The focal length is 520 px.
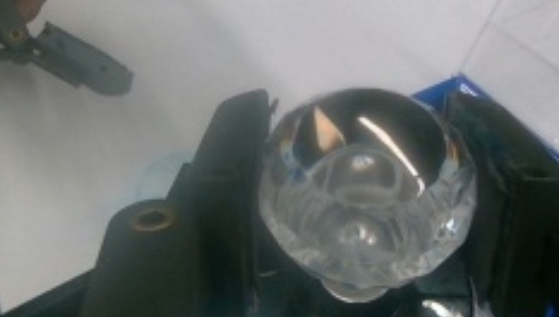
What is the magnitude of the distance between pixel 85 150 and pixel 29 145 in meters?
0.032

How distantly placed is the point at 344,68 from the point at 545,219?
0.864ft

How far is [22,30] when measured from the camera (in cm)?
22.0

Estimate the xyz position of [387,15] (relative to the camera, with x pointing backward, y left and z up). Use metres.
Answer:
(-0.368, -0.079, 0.104)

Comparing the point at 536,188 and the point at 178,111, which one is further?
the point at 178,111

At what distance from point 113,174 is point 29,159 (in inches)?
1.95

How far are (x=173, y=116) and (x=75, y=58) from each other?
8.7cm

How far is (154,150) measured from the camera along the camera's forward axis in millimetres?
290

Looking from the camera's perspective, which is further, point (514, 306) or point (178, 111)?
point (178, 111)

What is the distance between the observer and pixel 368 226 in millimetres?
78

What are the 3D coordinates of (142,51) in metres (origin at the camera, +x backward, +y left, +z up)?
(-0.350, 0.091, 0.072)

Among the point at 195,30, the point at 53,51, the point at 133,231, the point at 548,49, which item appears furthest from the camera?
the point at 195,30

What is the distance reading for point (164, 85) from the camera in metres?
0.325

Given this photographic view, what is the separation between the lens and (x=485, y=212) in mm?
83

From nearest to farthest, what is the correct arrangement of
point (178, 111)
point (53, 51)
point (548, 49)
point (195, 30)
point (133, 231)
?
point (133, 231) < point (53, 51) < point (548, 49) < point (178, 111) < point (195, 30)

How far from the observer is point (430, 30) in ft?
1.162

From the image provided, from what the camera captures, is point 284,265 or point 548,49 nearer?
point 284,265

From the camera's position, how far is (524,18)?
0.265 m

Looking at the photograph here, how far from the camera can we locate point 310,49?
0.345m

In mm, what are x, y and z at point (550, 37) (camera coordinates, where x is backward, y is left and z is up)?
(-257, -140, 63)

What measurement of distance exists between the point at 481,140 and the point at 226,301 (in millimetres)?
49

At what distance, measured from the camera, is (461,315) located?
9.1 centimetres

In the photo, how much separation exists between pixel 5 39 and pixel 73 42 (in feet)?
0.083
